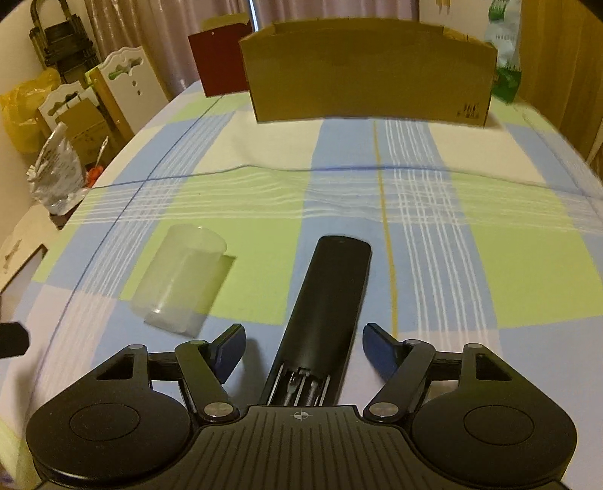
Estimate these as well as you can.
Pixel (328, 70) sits 291 mm from the camera.
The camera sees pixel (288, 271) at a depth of 203 mm.
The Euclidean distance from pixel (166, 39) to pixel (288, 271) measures 1693 mm.
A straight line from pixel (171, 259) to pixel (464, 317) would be 208 mm long.
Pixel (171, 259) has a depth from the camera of 192 mm.
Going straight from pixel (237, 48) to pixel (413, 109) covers 330 mm.
